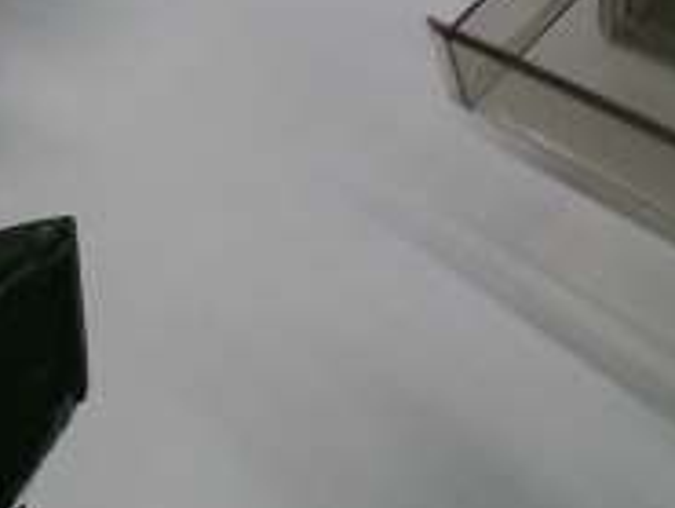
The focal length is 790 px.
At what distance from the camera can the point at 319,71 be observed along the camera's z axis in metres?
0.276

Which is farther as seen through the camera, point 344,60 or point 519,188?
point 344,60

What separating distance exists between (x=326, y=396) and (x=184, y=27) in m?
0.174

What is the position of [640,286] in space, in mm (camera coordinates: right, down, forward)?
(77, 8, 198)

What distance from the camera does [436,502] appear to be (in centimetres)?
18.6

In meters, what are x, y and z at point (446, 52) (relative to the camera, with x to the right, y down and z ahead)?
(0.026, -0.048, 0.185)

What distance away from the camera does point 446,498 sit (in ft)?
0.610

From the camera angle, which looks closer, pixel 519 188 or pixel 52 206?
pixel 519 188

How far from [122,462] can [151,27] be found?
18.0 centimetres

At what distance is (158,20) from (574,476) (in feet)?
0.784

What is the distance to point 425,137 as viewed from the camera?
9.69 inches

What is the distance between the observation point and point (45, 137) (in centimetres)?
30.0

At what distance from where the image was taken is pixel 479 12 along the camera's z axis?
182 millimetres

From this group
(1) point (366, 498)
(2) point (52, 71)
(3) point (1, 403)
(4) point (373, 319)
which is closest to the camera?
(3) point (1, 403)

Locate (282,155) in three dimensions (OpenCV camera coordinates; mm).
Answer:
(-18, -33, 259)

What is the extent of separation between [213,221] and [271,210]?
2.0 cm

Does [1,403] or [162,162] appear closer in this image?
[1,403]

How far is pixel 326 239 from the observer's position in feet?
0.774

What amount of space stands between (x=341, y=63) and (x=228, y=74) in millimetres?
44

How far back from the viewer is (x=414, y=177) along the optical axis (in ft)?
0.782

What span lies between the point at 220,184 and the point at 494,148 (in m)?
0.089

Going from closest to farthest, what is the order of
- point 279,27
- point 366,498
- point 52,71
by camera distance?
point 366,498 < point 279,27 < point 52,71

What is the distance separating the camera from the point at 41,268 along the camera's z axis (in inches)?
3.09
